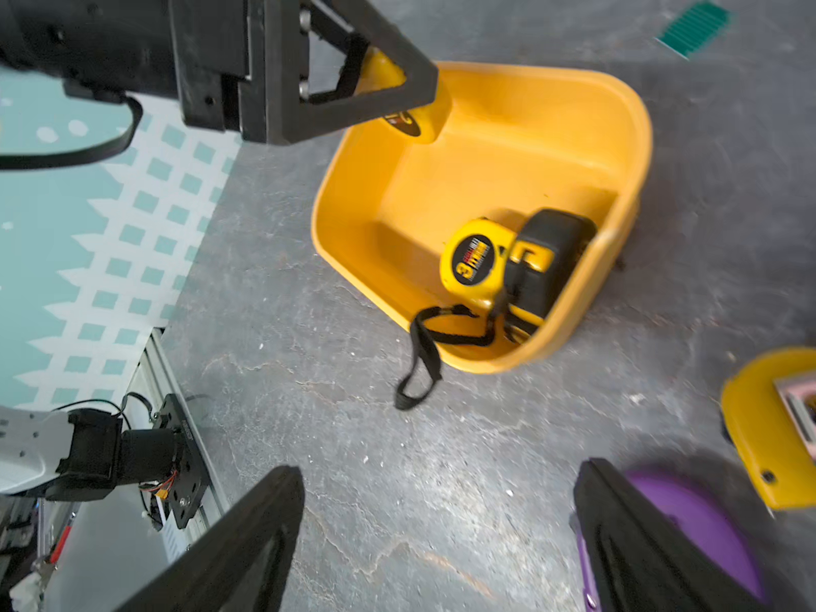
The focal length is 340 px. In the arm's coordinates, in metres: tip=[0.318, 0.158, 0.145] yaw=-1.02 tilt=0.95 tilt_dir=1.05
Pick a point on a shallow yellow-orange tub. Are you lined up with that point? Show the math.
Shallow yellow-orange tub: pixel (545, 141)
Going straight down, the gripper lands at: (570, 457)
Gap right in the image ≈ 0.008 m, after correcting for the viewing angle (in raw pixels, the point is left of the landing spot)
Gap up in the image ≈ 0.205 m
Image right, in the arm's axes = (cos(yaw), sin(yaw)) = (cos(-1.02), sin(-1.02)) = (0.523, -0.852)
Image up, in the arm's axes = (-sin(yaw), cos(yaw)) = (0.852, 0.523)
Move = gap right × image right + gap up × image up = 0.008 × (0.523, -0.852) + 0.205 × (0.852, 0.523) = (0.179, 0.100) m
Target = tip + move = (0.318, 0.158) + (0.179, 0.100) = (0.497, 0.258) m
Distance to move = √(0.179² + 0.100²) = 0.205 m
Lined up (within 0.02 m)? 0.205 ≥ 0.02, so no
